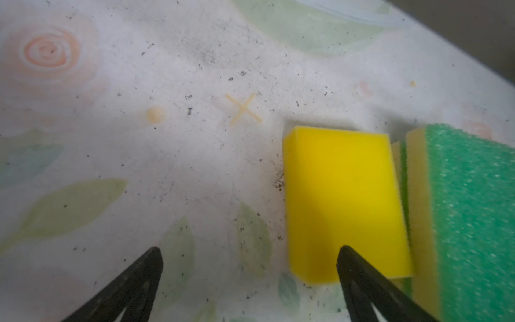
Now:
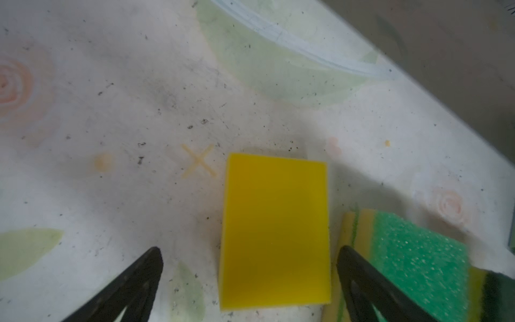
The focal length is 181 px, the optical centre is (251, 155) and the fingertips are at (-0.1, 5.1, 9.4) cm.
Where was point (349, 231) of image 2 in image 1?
[398, 159]
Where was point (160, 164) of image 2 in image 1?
[208, 113]
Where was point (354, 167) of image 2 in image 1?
[387, 107]
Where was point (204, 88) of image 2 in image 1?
[238, 44]
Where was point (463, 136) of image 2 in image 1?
[480, 74]
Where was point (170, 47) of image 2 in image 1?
[201, 9]
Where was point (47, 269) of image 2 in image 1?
[116, 216]
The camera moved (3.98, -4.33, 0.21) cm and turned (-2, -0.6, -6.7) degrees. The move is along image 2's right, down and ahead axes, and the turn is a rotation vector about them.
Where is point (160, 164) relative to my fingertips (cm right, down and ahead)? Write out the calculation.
Same point in image 1: (208, 113)
Lens distortion: small
Corrected for the turn = (208, 113) rotated by (2, 0.6, 6.7) degrees = (215, 102)
Shift in y = 102 − 164 = -62 px
Pixels from centre = 102 − 155 = -53 px
Depth = (focal length × move down − pixels from centre × move ahead) ÷ shift = (181 × (-4.33) − (-53) × 0.21) ÷ (-62) = (-783.73 − (-11.13)) ÷ (-62) = -772.6 ÷ (-62) = 12.5 cm
Right of the camera = (x − centre x) × depth ÷ focal length = (160 − 251) × 12.5 ÷ 181 = -6.3 cm
Down from the camera = (y − centre y) × depth ÷ focal length = (164 − 155) × 12.5 ÷ 181 = 0.6 cm
Offset = (right, down, depth) − fingertips = (-6.3, 0.6, 12.5) − (-0.1, 5.1, 9.4) = (-6.2, -4.5, 3.1) cm
Between the fingers? no
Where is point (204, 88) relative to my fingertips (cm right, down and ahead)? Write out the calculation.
Same point in image 1: (238, 44)
Lens distortion: small
Corrected for the turn = (238, 44) rotated by (2, 0.6, 6.7) degrees = (253, 34)
Shift in y = 34 − 88 = -54 px
Pixels from centre = 34 − 155 = -121 px
Depth = (focal length × move down − pixels from centre × move ahead) ÷ shift = (181 × (-4.33) − (-121) × 0.21) ÷ (-54) = (-783.73 − (-25.41)) ÷ (-54) = -758.32 ÷ (-54) = 14.0 cm
Right of the camera ≈ -3.6 cm
Down from the camera ≈ -4.8 cm
Offset = (right, down, depth) − fingertips = (-3.6, -4.8, 14.0) − (-0.1, 5.1, 9.4) = (-3.5, -9.9, 4.6) cm
Between the fingers? no
